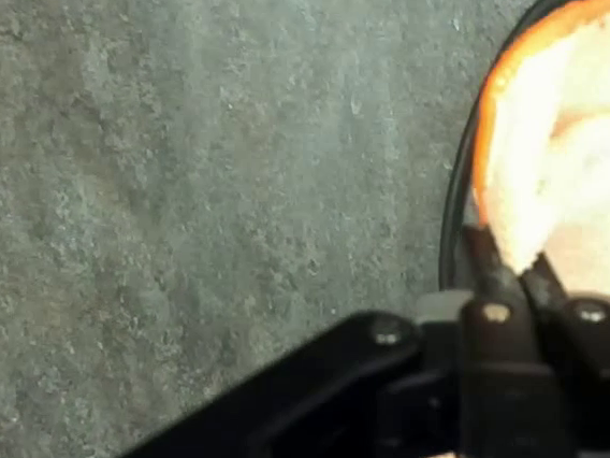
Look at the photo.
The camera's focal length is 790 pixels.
Question: How much distance separates the camera from the surface at <24, 197> (cm)?
Answer: 145

Question: What's the depth to the surface at <290, 186> (cm)?
Answer: 131

Question: Which is the more faraway one, the surface at <240, 370> or the surface at <404, 59>?
Answer: surface at <240, 370>

Question: Not the pixel distance, the real one: how far is the surface at <24, 197> from the surface at <404, 59> (cm)?
Answer: 73

Question: What's the z-distance of the surface at <436, 60> from the camera (cm)?
Answer: 119

